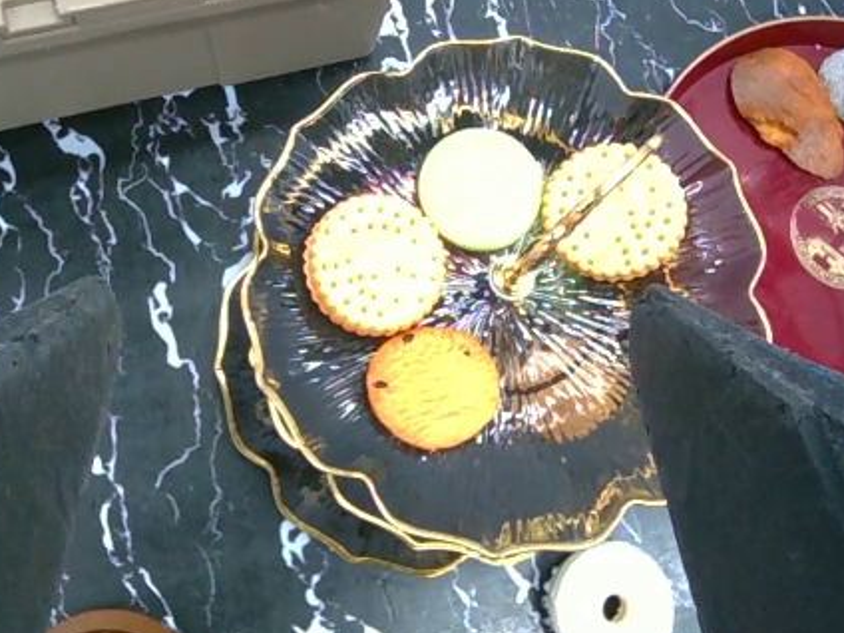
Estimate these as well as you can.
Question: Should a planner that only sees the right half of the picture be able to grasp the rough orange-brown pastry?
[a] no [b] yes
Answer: b

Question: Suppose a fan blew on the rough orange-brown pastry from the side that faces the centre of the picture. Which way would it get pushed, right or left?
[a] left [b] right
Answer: b

